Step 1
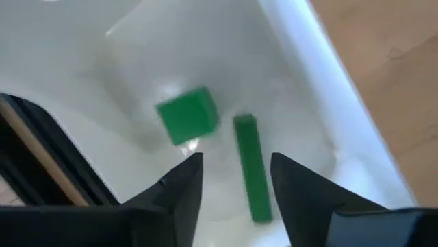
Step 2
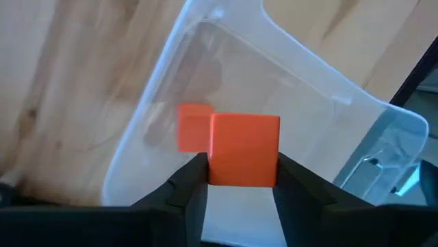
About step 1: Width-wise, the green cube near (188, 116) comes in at 4.0cm.
